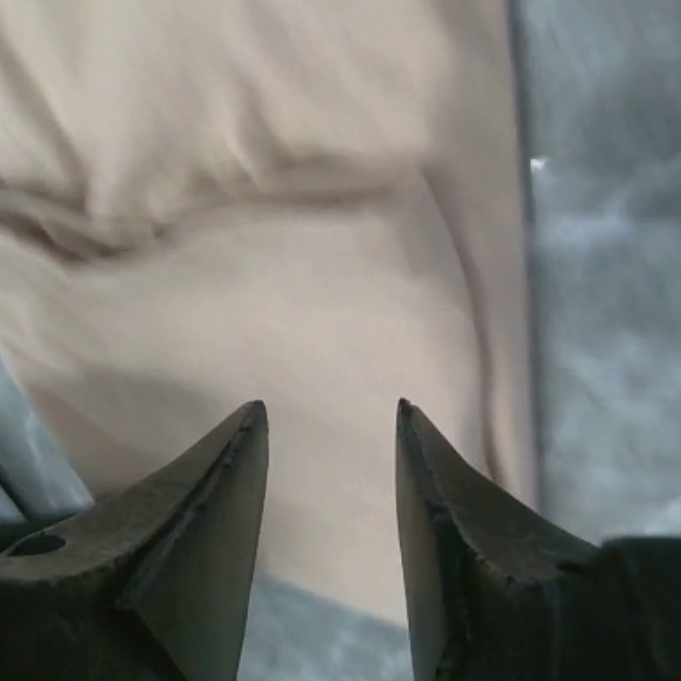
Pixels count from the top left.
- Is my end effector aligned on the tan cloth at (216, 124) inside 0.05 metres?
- yes
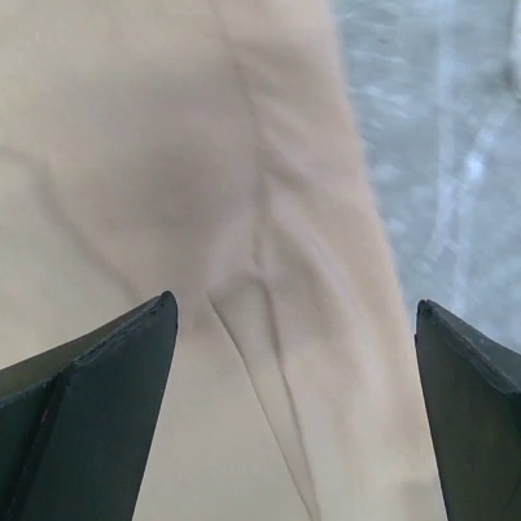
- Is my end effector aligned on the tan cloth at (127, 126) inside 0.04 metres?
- no
